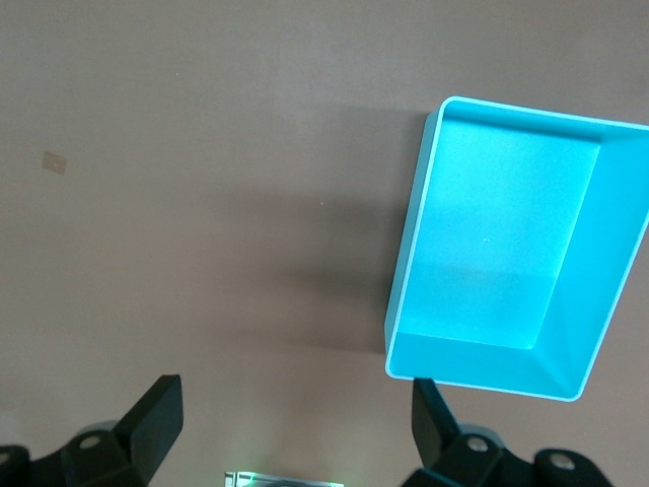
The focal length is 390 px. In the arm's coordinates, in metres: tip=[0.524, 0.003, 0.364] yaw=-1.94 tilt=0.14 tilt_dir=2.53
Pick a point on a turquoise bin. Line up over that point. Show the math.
Turquoise bin: pixel (528, 210)
Where the gripper would land: (325, 221)
Gap right in the image ≈ 0.264 m
Gap up in the image ≈ 0.013 m
Image right, in the arm's axes = (cos(yaw), sin(yaw)) = (cos(-1.94), sin(-1.94)) = (-0.361, -0.933)
Image up, in the arm's axes = (-sin(yaw), cos(yaw)) = (0.933, -0.361)
Move = gap right × image right + gap up × image up = 0.264 × (-0.361, -0.933) + 0.013 × (0.933, -0.361) = (-0.083, -0.251) m
Goal = tip + move = (0.524, 0.003) + (-0.083, -0.251) = (0.441, -0.248) m
Length of the move = √((-0.083)² + (-0.251)²) = 0.264 m
Lined up already (within 0.02 m)? 0.264 ≥ 0.02, so no
